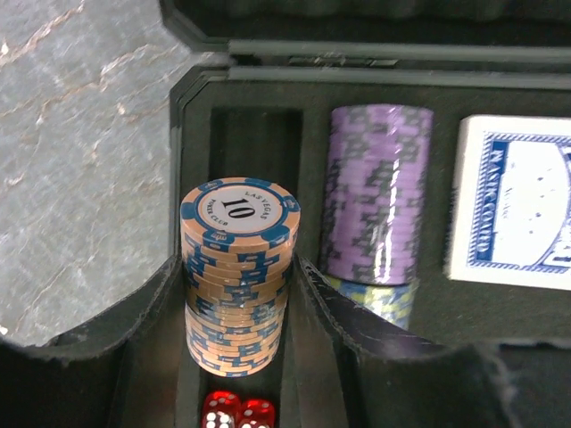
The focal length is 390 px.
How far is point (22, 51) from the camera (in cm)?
22.6
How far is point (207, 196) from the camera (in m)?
0.124
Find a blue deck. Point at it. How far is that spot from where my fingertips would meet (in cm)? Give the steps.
Where the fingertips would meet: at (239, 263), depth ≈ 14.9 cm
Blue deck: at (533, 214), depth ≈ 14.8 cm
Ahead = object depth - fingertip depth = 14.8 - 14.9 = -0.1 cm
Right of the fingertips ≈ 11.4 cm
Down from the fingertips ≈ -1.9 cm
Total distance = √(ahead² + right² + down²) = √((-0.1)² + 11.4² + (-1.9)²) = 11.6 cm
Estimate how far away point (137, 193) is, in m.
0.234
